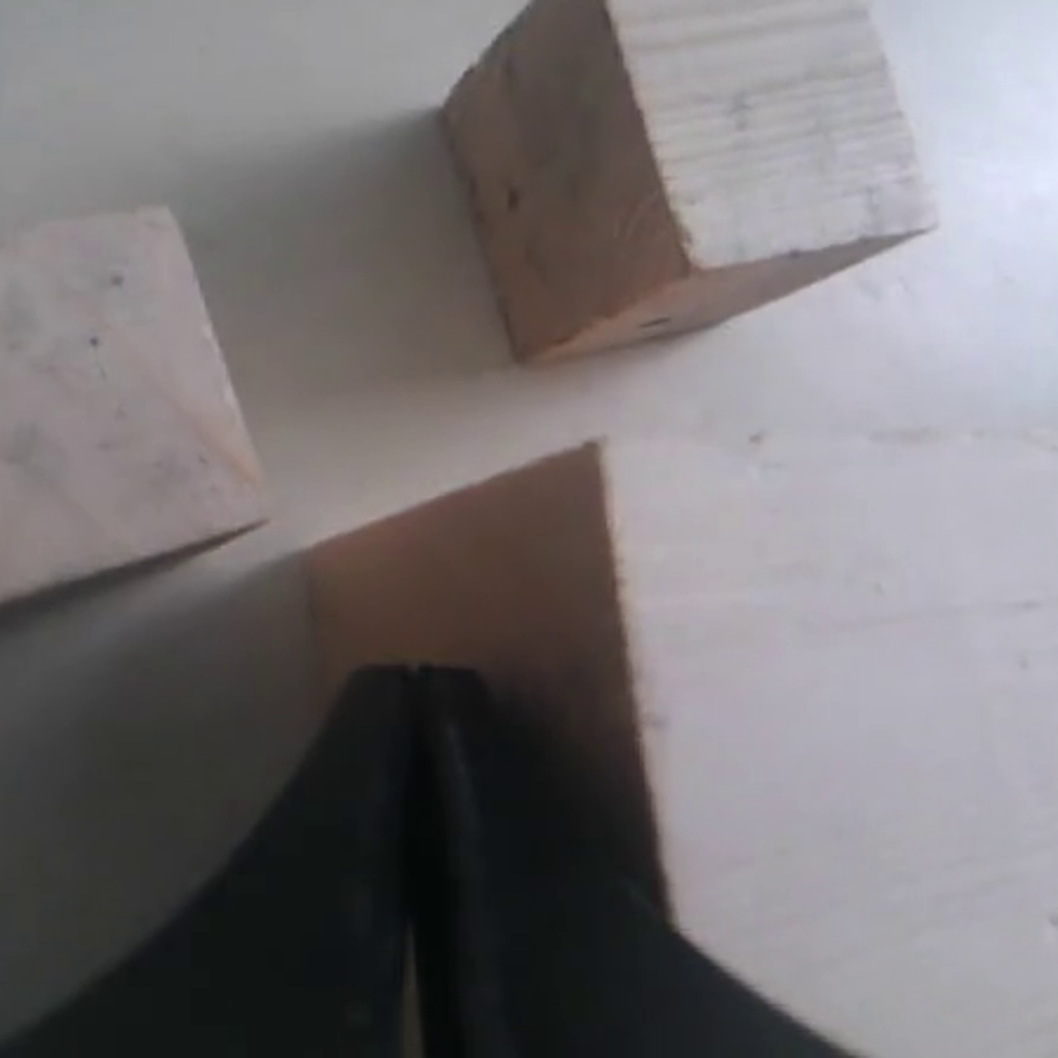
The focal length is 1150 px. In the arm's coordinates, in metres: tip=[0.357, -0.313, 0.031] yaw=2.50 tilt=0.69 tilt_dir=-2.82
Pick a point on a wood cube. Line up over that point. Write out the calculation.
Wood cube: pixel (680, 135)
Where the gripper would land: (427, 754)
Gap right in the picture ≈ 0.041 m
Gap up in the picture ≈ 0.081 m
Picture right, in the arm's axes = (cos(yaw), sin(yaw)) = (cos(2.50), sin(2.50)) = (-0.801, 0.598)
Picture up, in the arm's axes = (-sin(yaw), cos(yaw)) = (-0.598, -0.801)
Move = gap right × picture right + gap up × picture up = 0.041 × (-0.801, 0.598) + 0.081 × (-0.598, -0.801) = (-0.081, -0.040) m
Goal = tip + move = (0.357, -0.313) + (-0.081, -0.040) = (0.276, -0.353) m
Length of the move = √((-0.081)² + (-0.040)²) = 0.090 m
Lined up before moving (within 0.02 m)? 0.090 ≥ 0.02, so no
